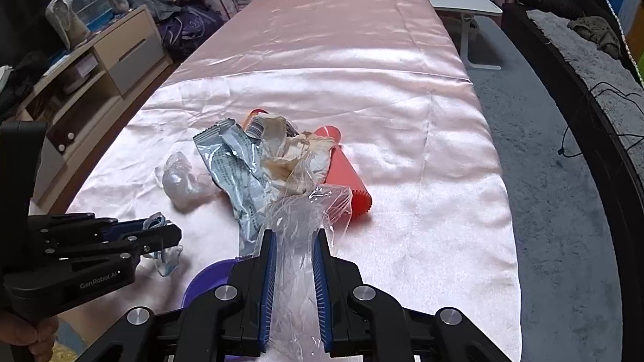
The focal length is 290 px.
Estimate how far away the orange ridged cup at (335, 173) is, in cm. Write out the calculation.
Real size ≈ 2.3 cm
Opposite edges: (325, 178), (352, 166)
Apparent size = sqrt((352 - 325)^2 + (178 - 166)^2) = 30 px
Depth = focal length * real size / apparent size = 290 * 2.3 / 30 = 22.2 cm
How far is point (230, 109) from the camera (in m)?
0.372
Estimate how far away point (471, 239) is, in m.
0.181
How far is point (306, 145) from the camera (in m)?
0.229
